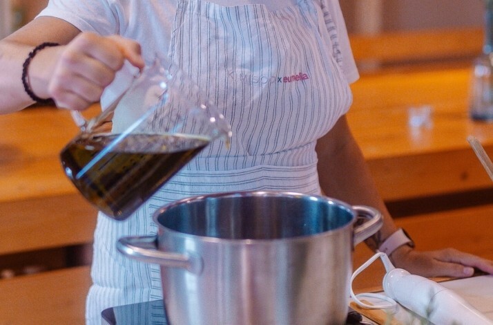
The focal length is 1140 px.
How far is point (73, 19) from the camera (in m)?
1.491
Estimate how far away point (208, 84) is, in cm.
159.0
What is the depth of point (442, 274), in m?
1.560
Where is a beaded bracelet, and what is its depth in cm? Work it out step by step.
Position in the image: (25, 72)
Edge pixels: (32, 99), (38, 45)
Size in the image = sqrt((38 - 32)**2 + (99 - 45)**2) = 54 px
Physical size ~ 6.2 cm
Depth = focal length * physical size / size in the image = 1140 * 6.2 / 54 = 130.9 cm
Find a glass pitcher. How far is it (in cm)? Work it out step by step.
Position in the image: (141, 139)
Edge pixels: (81, 191), (198, 90)
Size in the image = sqrt((198 - 81)**2 + (191 - 90)**2) = 155 px
Physical size ~ 16.9 cm
Depth = focal length * physical size / size in the image = 1140 * 16.9 / 155 = 124.3 cm
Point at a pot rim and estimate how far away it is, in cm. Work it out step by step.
Position in the image: (249, 195)
Edge pixels: (152, 218), (355, 214)
Size in the image = sqrt((355 - 152)**2 + (218 - 214)**2) = 203 px
Physical size ~ 21.6 cm
Depth = focal length * physical size / size in the image = 1140 * 21.6 / 203 = 121.3 cm
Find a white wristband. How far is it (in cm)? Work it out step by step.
Position in the image: (395, 242)
Edge pixels: (378, 250), (408, 236)
Size in the image = sqrt((408 - 378)**2 + (250 - 236)**2) = 33 px
Physical size ~ 5.0 cm
Depth = focal length * physical size / size in the image = 1140 * 5.0 / 33 = 172.7 cm
